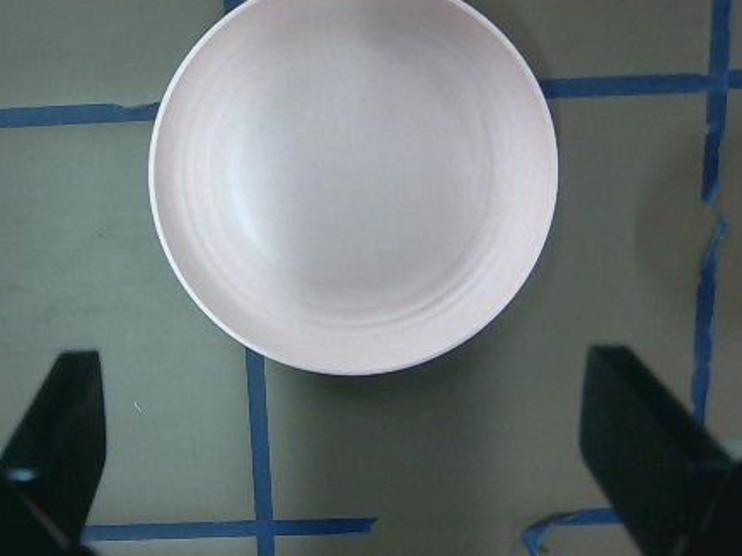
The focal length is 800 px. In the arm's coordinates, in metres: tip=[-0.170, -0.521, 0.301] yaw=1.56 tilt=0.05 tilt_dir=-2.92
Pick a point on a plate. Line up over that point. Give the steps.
Plate: at (355, 150)
Going straight down, the gripper lands at: (322, 176)
Gap right in the picture ≈ 0.017 m
Gap up in the picture ≈ 0.012 m
Picture right, in the arm's axes = (cos(yaw), sin(yaw)) = (cos(1.56), sin(1.56)) = (0.011, 1.000)
Picture up, in the arm's axes = (-sin(yaw), cos(yaw)) = (-1.000, 0.011)
Move = gap right × picture right + gap up × picture up = 0.017 × (0.011, 1.000) + 0.012 × (-1.000, 0.011) = (-0.012, 0.017) m
Target = tip + move = (-0.170, -0.521) + (-0.012, 0.017) = (-0.182, -0.504) m
Distance to move = √((-0.012)² + 0.017²) = 0.021 m
Already lined up (within 0.02 m)? 0.021 ≥ 0.02, so no
